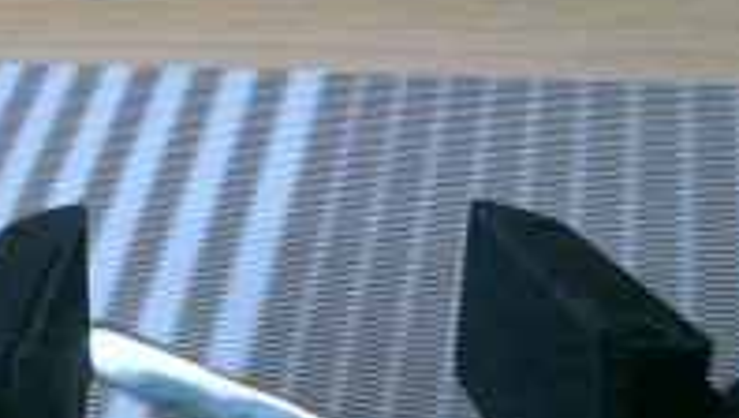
<question>Along the viewing direction, how far away is the striped mat at (584, 188)?</question>
<answer>23 cm.</answer>
<question>Please tell me the depth of the spot at pixel (431, 207) as seen from the camera.</question>
<answer>23 cm.</answer>
<question>Depth estimate for the spot at pixel (270, 225), please.</question>
<answer>23 cm.</answer>
<question>Compute the depth of the spot at pixel (136, 72) in camera coordinates.</question>
<answer>27 cm.</answer>
<question>Determine the distance from the striped mat at (584, 188) to the spot at pixel (725, 337).</question>
<answer>5 cm.</answer>
<question>Estimate how far from the lens the spot at pixel (725, 337) is.</question>
<answer>20 cm.</answer>
